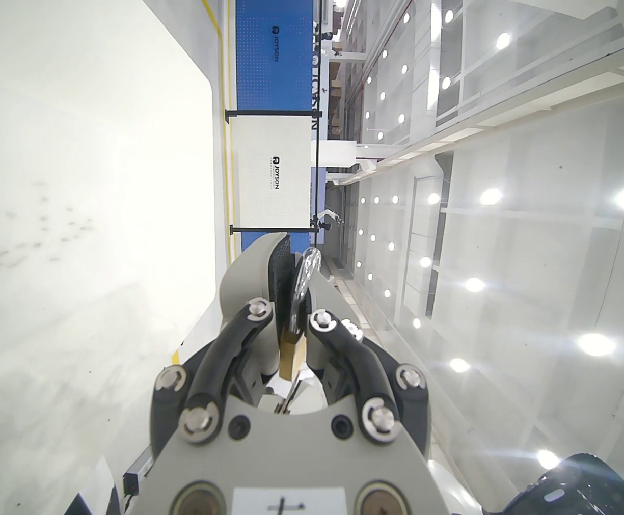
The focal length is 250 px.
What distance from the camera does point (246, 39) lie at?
271.2 cm

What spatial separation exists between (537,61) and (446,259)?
3373 mm

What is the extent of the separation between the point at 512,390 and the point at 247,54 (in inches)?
243.23

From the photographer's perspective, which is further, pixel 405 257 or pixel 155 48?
pixel 405 257

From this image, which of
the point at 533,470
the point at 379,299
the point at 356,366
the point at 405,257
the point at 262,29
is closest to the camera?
the point at 356,366

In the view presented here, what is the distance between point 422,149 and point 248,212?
396.9 cm

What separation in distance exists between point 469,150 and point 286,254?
569.8cm

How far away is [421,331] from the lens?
18.982 ft

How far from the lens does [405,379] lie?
7.8cm

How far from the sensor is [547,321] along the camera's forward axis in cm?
348.7

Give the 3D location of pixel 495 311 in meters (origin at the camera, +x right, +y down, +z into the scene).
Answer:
(3.124, 0.918, 4.174)

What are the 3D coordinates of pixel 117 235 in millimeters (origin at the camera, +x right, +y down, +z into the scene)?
(-251, -29, 293)

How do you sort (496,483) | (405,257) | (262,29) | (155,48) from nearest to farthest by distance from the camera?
(155,48), (262,29), (496,483), (405,257)

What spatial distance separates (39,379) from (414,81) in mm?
6745

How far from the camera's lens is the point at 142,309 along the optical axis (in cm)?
35.8

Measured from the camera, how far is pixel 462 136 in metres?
4.438

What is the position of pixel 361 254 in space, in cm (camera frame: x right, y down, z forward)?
(161.7, -10.1, 810.5)

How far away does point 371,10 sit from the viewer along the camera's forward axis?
6.245 meters

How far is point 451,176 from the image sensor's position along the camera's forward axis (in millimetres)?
5058

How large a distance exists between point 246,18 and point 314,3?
0.798 metres

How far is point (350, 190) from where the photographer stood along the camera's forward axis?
831.4 centimetres
